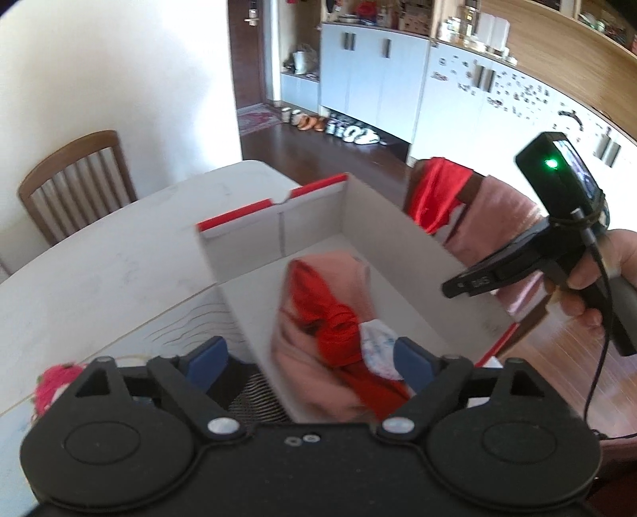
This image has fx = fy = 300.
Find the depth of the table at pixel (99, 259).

396mm

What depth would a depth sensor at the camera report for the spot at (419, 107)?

1611mm

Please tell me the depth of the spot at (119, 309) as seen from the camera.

339mm

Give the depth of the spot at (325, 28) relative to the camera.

1729mm

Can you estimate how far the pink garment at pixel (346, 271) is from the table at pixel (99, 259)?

392mm

